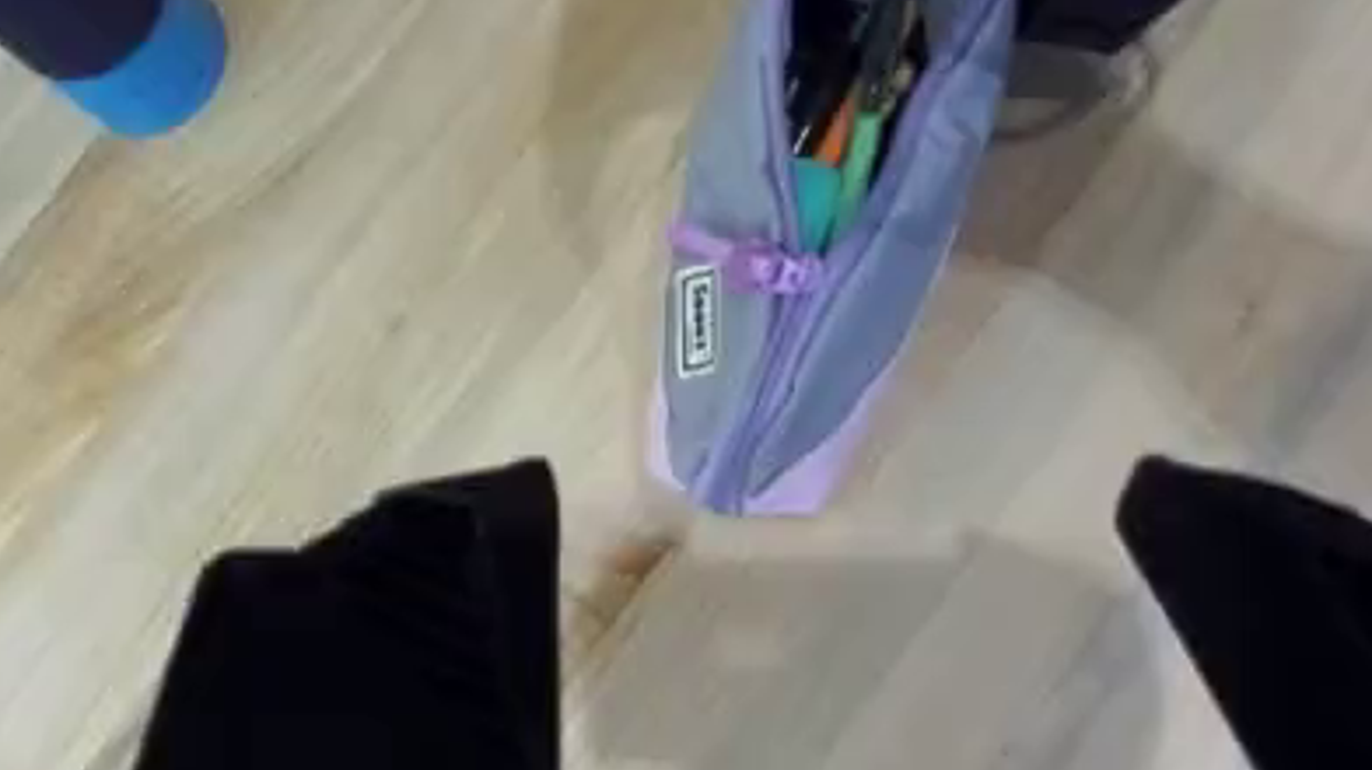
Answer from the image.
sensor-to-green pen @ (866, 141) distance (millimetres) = 465
